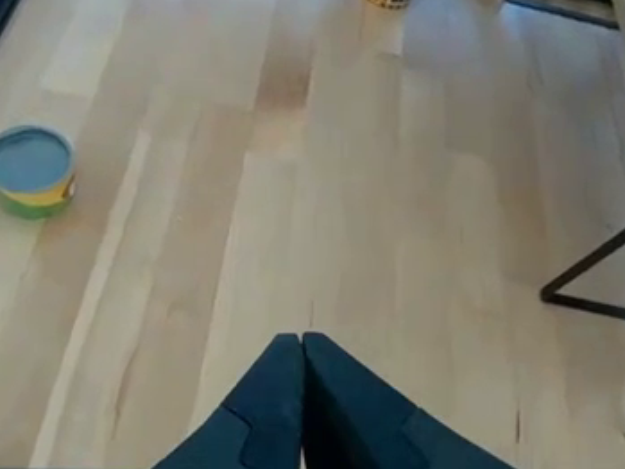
- estimated depth of the spot at (x=432, y=337): 46.5 cm
- the spot at (x=111, y=2) behind the spot at (x=509, y=373) (depth): 9.8 cm
- distance the spot at (x=432, y=337) to the spot at (x=577, y=4): 52.8 cm
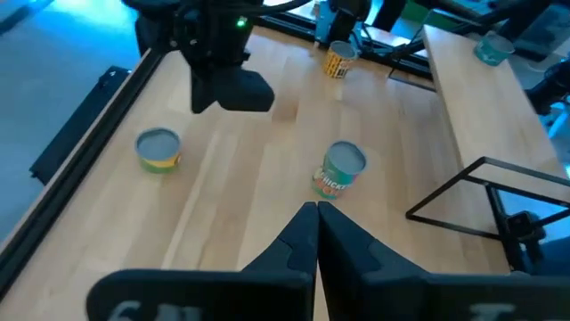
- estimated depth of the spot at (x=28, y=69): 150.1 cm
- distance the spot at (x=461, y=146) to the spot at (x=28, y=69): 200.3 cm
